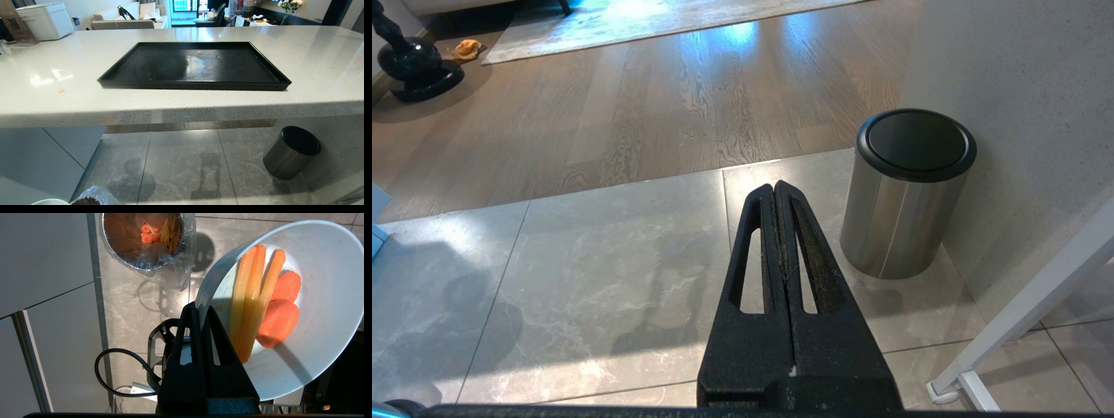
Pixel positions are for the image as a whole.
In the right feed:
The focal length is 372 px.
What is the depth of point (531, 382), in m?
0.749
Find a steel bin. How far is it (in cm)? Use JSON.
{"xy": [908, 197], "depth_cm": 63.0}
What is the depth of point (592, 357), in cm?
76.9
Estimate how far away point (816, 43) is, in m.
1.472
